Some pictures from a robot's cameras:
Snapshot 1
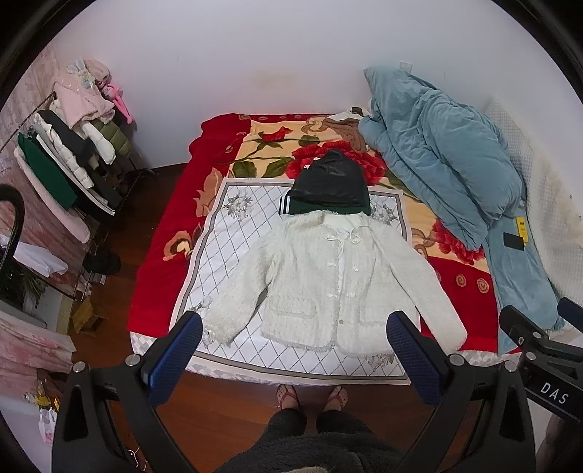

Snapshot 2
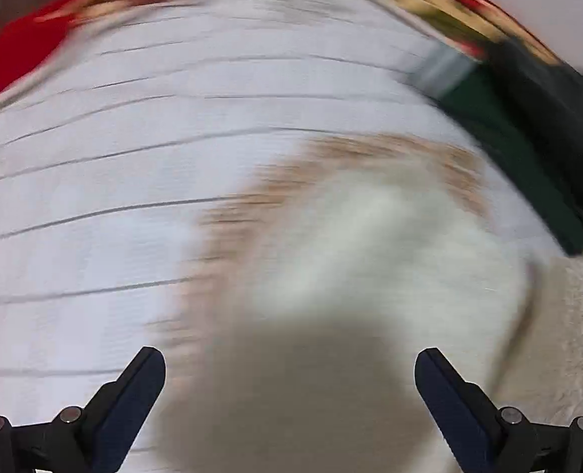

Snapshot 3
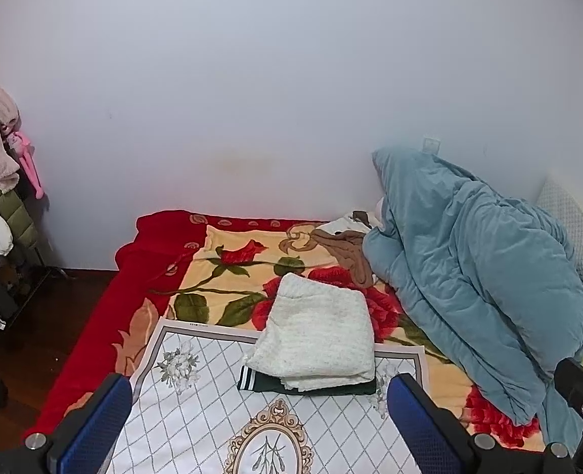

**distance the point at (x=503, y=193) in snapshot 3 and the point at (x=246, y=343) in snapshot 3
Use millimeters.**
1408

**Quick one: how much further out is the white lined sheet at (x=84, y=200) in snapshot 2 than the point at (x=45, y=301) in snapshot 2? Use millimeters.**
32

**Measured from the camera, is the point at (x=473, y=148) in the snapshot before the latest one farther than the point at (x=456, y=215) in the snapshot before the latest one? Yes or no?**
yes

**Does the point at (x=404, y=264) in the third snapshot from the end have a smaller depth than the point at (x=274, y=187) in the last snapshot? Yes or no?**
yes

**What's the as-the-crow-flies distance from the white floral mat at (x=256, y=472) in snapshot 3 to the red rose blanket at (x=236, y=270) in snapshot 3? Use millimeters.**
748

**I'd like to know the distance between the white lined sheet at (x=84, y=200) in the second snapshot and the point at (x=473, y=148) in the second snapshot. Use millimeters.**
405

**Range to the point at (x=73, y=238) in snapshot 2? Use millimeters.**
185

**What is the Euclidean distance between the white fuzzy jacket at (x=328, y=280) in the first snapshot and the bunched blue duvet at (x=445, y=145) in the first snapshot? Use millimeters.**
767

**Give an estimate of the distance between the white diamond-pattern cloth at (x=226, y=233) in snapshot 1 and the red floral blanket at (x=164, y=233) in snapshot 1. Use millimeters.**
304

